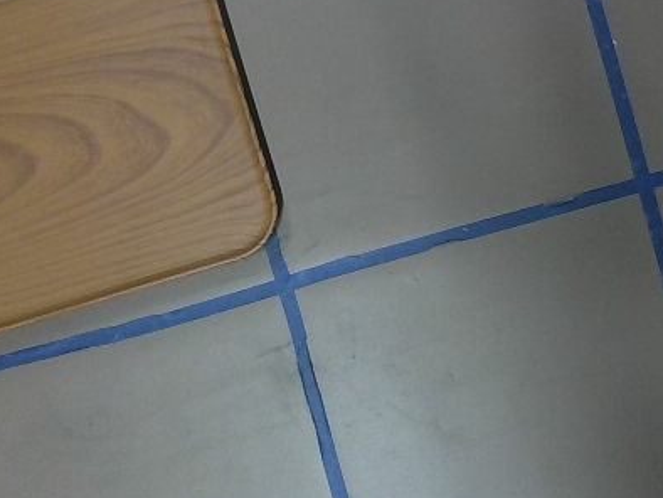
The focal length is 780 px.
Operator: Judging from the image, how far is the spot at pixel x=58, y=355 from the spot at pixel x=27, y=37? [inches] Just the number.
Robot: 8.3
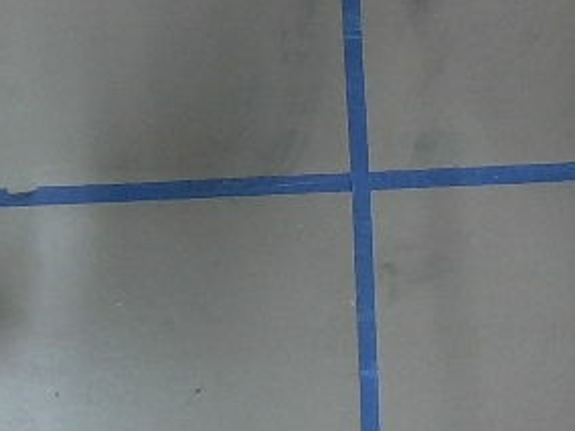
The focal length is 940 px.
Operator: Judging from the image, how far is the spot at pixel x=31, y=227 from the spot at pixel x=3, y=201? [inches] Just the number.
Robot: 0.8
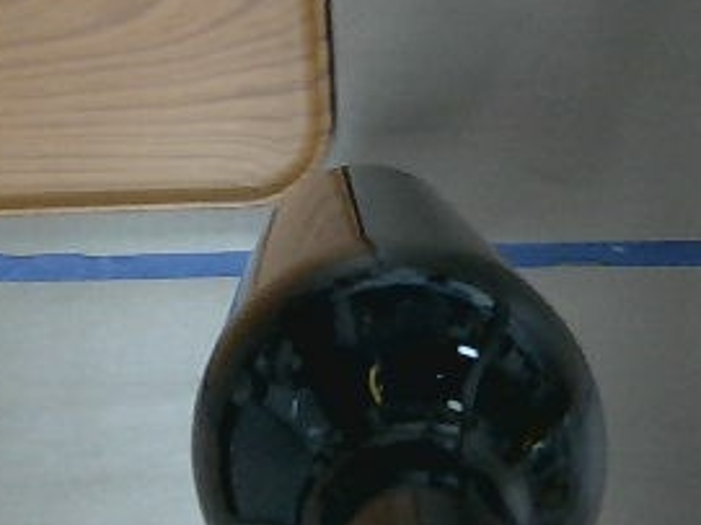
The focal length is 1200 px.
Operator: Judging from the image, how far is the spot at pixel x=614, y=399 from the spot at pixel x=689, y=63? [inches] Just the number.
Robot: 5.3
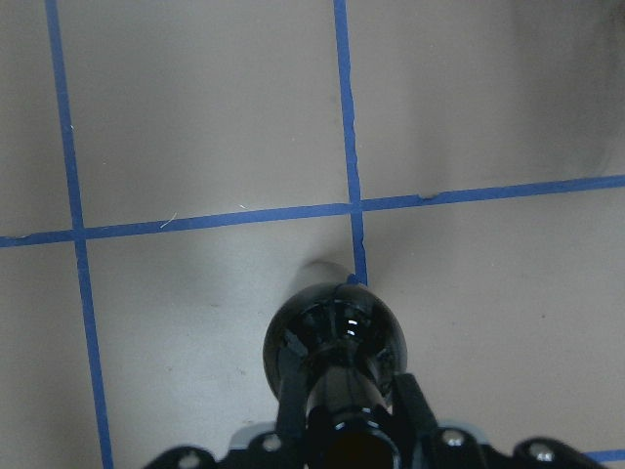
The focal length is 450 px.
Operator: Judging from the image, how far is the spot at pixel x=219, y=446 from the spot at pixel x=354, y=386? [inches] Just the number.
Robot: 11.9
